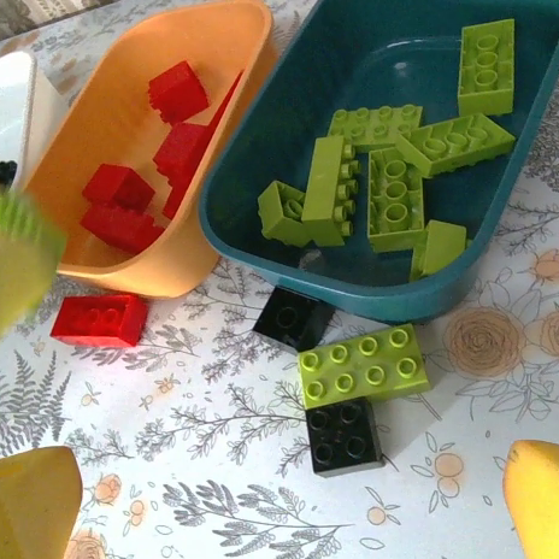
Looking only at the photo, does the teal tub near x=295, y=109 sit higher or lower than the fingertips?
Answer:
Higher
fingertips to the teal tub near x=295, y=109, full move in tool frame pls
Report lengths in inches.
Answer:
Right by 0.3 inches, up by 1.9 inches, forward by 10.7 inches
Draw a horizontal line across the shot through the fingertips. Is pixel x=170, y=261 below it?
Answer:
No
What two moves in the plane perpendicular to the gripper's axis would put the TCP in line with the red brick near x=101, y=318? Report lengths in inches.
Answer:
Left by 5.0 inches, down by 3.3 inches
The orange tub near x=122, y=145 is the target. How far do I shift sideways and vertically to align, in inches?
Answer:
Left by 5.7 inches, up by 0.5 inches
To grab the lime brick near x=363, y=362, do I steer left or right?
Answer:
Right
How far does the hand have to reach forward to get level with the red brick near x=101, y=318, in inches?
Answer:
~8.5 inches
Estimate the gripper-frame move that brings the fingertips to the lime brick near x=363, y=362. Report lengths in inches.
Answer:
Right by 1.5 inches, down by 2.6 inches, forward by 5.3 inches
